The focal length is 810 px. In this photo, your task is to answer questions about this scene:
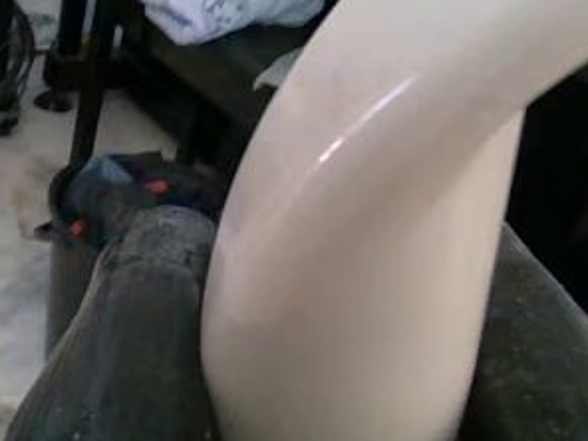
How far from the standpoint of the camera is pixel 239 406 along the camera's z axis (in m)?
0.062

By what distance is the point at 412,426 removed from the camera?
0.205ft

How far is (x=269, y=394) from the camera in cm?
6.0

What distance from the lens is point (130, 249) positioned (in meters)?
0.077

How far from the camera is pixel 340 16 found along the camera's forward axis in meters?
0.063

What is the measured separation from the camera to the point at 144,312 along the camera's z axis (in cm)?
6.6

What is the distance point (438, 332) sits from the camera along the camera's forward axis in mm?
60

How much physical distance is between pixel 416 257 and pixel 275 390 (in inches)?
0.56

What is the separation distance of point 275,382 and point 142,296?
15mm

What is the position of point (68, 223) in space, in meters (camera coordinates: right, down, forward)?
(-0.275, 0.002, 0.953)

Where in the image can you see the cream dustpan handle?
[376, 257]

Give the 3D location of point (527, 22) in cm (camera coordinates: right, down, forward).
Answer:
(1.7, -1.5, 6.3)

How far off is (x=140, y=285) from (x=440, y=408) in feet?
0.087

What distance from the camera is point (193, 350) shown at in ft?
0.213
